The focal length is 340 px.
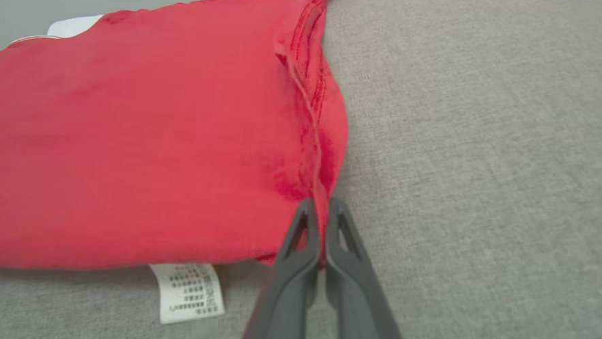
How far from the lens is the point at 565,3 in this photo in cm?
22.8

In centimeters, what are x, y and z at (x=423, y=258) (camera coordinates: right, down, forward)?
(4.5, 3.2, 11.8)

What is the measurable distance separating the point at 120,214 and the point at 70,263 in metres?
0.029

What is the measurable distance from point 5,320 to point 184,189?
9.1cm

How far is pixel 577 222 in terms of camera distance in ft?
0.368

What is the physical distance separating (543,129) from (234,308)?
154 millimetres

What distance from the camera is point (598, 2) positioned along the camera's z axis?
221mm

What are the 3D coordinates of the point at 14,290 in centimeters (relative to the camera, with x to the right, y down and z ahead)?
(-12.7, 5.3, 14.8)

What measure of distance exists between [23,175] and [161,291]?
13.3cm

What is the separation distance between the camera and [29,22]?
0.744 m

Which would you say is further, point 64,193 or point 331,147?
point 64,193

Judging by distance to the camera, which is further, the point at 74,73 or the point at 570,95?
the point at 74,73

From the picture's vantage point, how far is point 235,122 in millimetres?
195

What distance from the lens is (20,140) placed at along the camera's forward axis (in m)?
0.235

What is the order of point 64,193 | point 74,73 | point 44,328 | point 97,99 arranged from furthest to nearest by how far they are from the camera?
point 74,73 → point 97,99 → point 64,193 → point 44,328

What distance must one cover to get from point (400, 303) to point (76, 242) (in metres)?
0.140

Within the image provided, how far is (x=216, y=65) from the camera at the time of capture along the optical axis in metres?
0.249

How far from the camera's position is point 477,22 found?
22.6 cm

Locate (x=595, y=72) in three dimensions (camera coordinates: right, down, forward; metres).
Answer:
(0.152, -0.051, 0.167)

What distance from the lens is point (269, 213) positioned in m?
0.142

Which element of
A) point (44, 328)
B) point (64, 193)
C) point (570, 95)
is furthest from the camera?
point (64, 193)

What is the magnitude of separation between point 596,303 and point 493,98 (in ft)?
0.355
